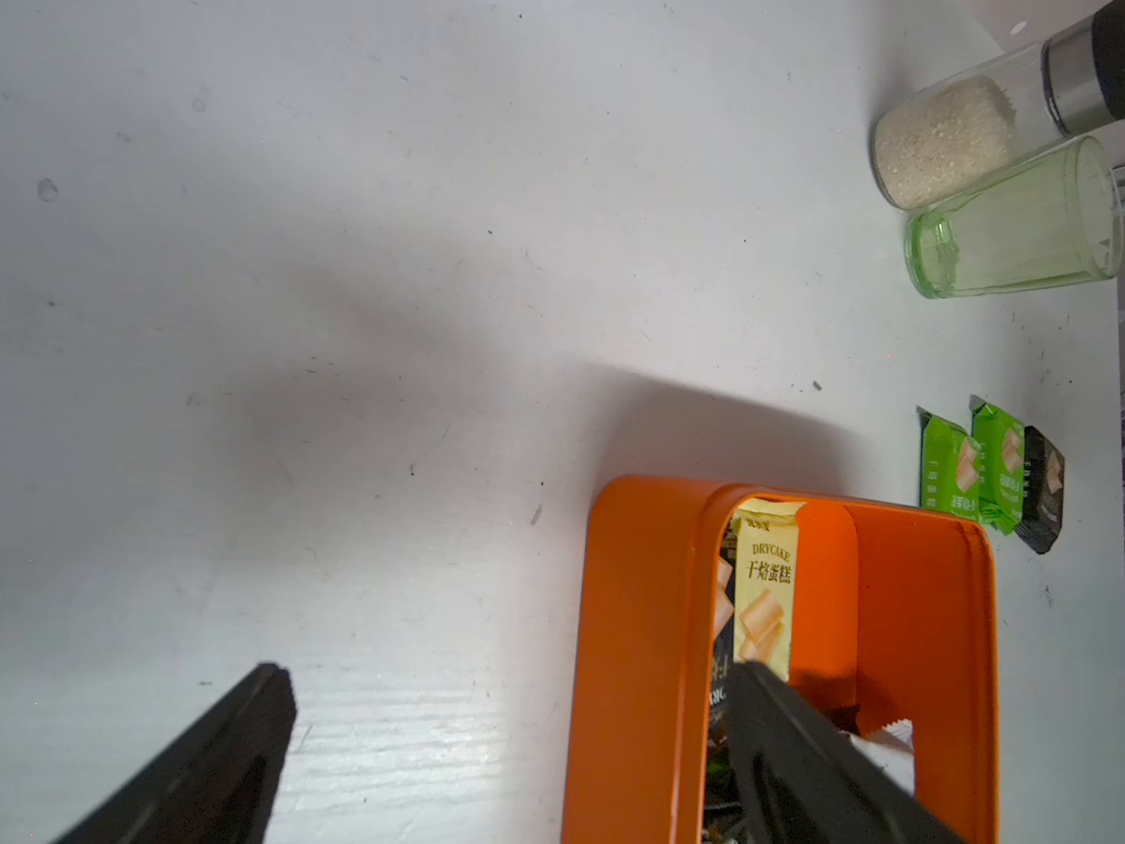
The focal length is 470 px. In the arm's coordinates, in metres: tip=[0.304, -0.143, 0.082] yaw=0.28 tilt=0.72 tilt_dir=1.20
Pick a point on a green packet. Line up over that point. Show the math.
Green packet: at (1000, 432)
Spot straight below the gripper: (413, 592)
Error right in the image: about 0.408 m
Error up in the image: about 0.056 m
Image right, in the arm's axes = (cos(yaw), sin(yaw)) = (cos(0.28), sin(0.28)) = (0.961, 0.276)
Image up, in the arm's axes = (-sin(yaw), cos(yaw)) = (-0.276, 0.961)
Move = error right * image right + error up * image up = 0.408 * (0.961, 0.276) + 0.056 * (-0.276, 0.961) = (0.377, 0.166) m
Goal = tip + move = (0.304, -0.143) + (0.377, 0.166) = (0.681, 0.023) m
Distance to move = sqrt(0.377^2 + 0.166^2) = 0.412 m
Lined up before moving (within 0.02 m)? 0.412 >= 0.02, so no
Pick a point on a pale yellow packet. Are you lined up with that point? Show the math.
Pale yellow packet: at (766, 525)
Spot straight below the gripper: (413, 592)
Error right in the image: about 0.153 m
Error up in the image: about 0.013 m
Image right, in the arm's axes = (cos(yaw), sin(yaw)) = (cos(0.28), sin(0.28)) = (0.961, 0.276)
Image up, in the arm's axes = (-sin(yaw), cos(yaw)) = (-0.276, 0.961)
Move = error right * image right + error up * image up = 0.153 * (0.961, 0.276) + 0.013 * (-0.276, 0.961) = (0.143, 0.055) m
Goal = tip + move = (0.304, -0.143) + (0.143, 0.055) = (0.447, -0.088) m
Distance to move = sqrt(0.143^2 + 0.055^2) = 0.153 m
Lined up (within 0.02 m)? 0.153 >= 0.02, so no
